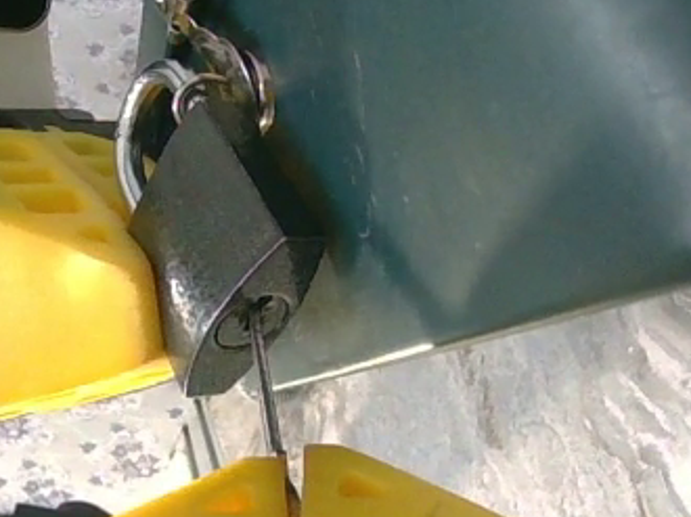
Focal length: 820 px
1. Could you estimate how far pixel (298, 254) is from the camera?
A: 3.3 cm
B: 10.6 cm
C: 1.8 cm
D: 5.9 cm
B: 10.6 cm
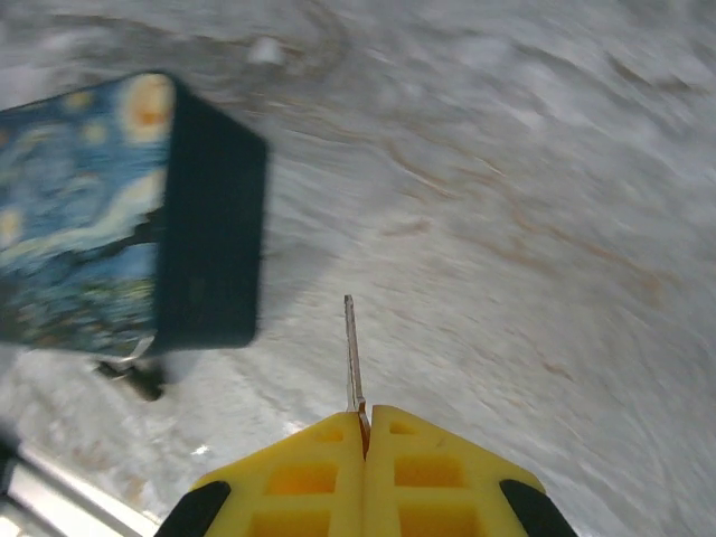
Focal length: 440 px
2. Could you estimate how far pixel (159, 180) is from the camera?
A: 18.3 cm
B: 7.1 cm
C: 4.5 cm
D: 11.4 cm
A: 18.3 cm
